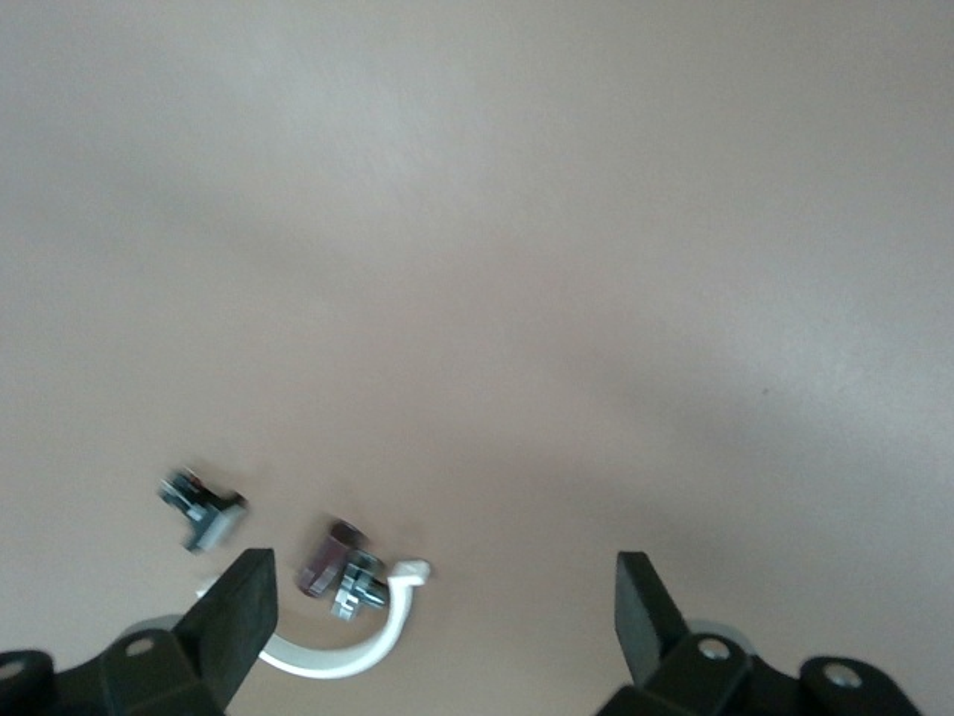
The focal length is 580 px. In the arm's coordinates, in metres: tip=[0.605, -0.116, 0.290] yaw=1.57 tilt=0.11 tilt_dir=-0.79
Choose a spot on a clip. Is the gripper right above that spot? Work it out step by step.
Clip: pixel (331, 664)
Going straight down, the gripper lands at: (499, 380)
Gap right in the picture ≈ -0.150 m
Gap up in the picture ≈ -0.254 m
Picture right, in the arm's axes = (cos(yaw), sin(yaw)) = (cos(1.57), sin(1.57)) = (0.001, 1.000)
Picture up, in the arm's axes = (-sin(yaw), cos(yaw)) = (-1.000, 0.001)
Move = gap right × picture right + gap up × picture up = -0.150 × (0.001, 1.000) + (-0.254) × (-1.000, 0.001) = (0.254, -0.150) m
New position = tip + move = (0.605, -0.116) + (0.254, -0.150) = (0.859, -0.266) m
Length of the move = √(0.254² + (-0.150)²) = 0.295 m
Lined up (within 0.02 m)? 0.295 ≥ 0.02, so no
